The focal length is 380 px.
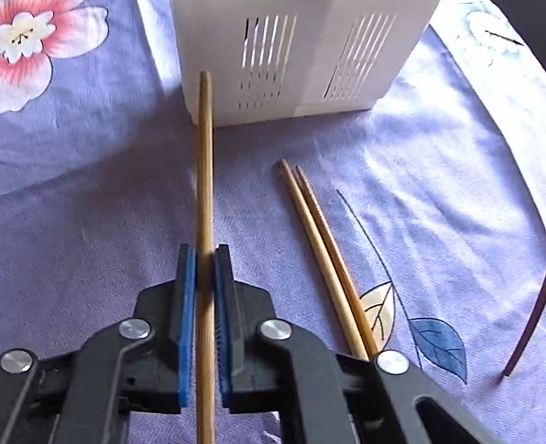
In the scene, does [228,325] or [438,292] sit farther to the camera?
[438,292]

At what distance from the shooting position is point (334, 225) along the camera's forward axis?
222 mm

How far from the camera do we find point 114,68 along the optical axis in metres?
0.235

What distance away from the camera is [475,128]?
0.263 m

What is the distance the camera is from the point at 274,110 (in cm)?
22.5

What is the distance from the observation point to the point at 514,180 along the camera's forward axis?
254 millimetres

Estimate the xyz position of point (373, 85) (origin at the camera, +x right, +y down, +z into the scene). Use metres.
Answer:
(0.065, -0.082, 0.217)

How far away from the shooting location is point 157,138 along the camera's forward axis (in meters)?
0.223

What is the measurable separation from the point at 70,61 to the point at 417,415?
29.3 centimetres

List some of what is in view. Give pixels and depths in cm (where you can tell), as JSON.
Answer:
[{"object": "light bamboo chopstick", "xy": [204, 162]}, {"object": "purple flowered tablecloth", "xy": [60, 180], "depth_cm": 20.5}, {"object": "white utensil caddy", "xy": [304, 10], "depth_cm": 14.4}]

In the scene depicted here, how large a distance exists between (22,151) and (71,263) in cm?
8.9

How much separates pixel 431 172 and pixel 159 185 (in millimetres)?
181

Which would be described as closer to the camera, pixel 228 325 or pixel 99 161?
pixel 228 325

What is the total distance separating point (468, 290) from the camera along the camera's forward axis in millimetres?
222

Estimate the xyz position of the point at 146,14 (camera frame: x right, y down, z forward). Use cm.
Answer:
(-9.8, -16.5, 25.4)

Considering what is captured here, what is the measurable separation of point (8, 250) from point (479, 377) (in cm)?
30.9

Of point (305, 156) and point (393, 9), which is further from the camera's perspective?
point (305, 156)

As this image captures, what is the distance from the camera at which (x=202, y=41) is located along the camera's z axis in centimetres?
15.1
